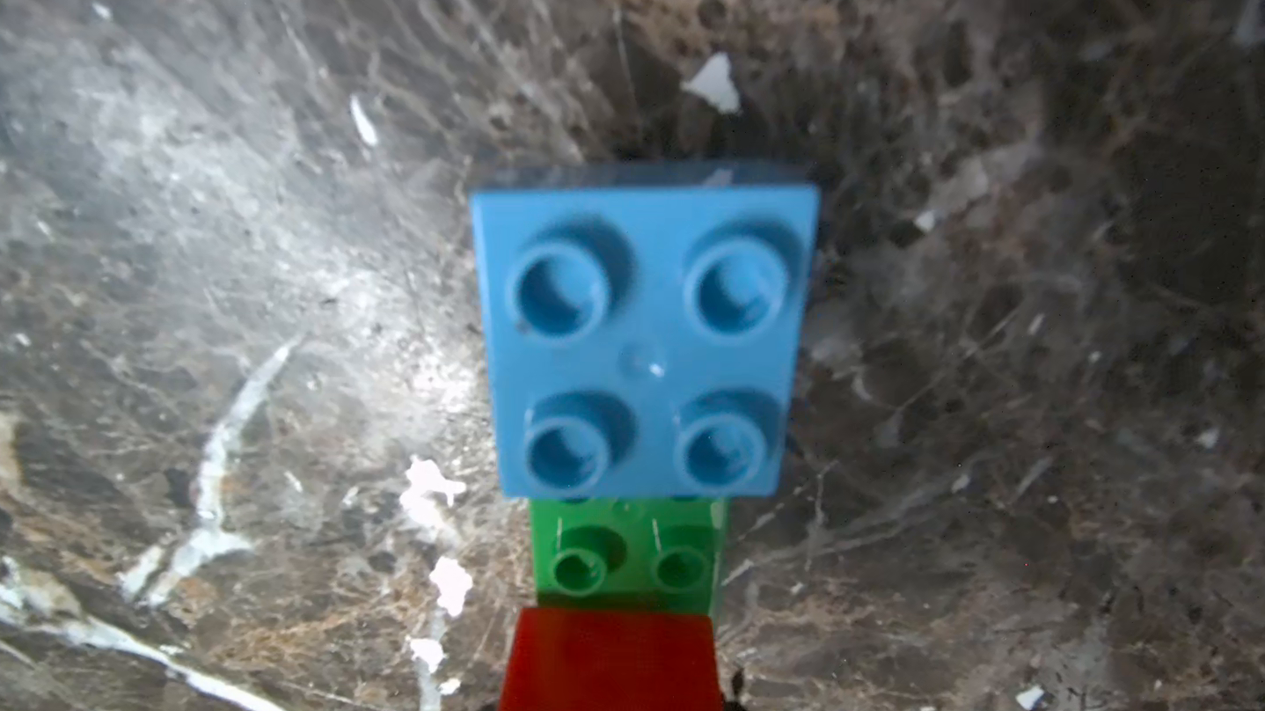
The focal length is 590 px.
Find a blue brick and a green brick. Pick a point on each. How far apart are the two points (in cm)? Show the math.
Blue brick: pixel (639, 263), depth ≈ 5.5 cm
Green brick: pixel (617, 553), depth ≈ 9.4 cm
Difference across the image ≈ 3.5 cm
Depth difference = 9.4 - 5.5 = 3.9 cm
Total distance = √(difference across the image² + depth difference²) = √(3.5² + 3.9²) = 5.2 cm
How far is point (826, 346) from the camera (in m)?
0.102
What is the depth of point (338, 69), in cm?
8.3
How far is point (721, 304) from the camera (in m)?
0.057
